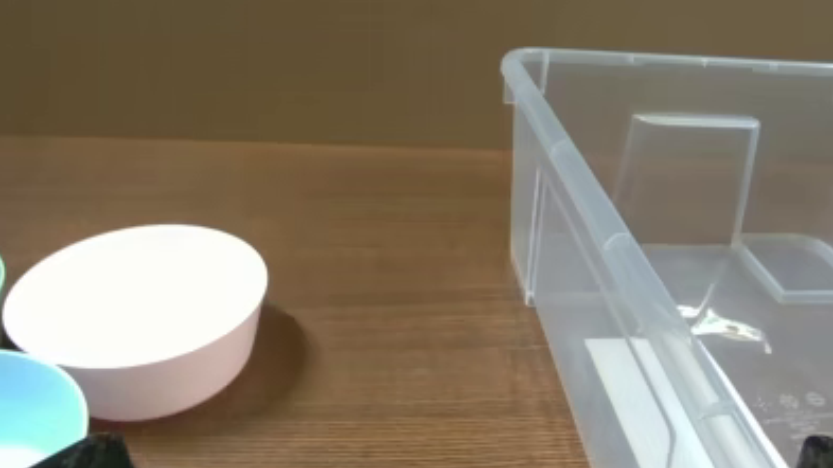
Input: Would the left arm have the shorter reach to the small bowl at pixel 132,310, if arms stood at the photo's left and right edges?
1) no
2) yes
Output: 2
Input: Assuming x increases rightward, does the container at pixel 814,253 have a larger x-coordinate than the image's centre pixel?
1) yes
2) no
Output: 1
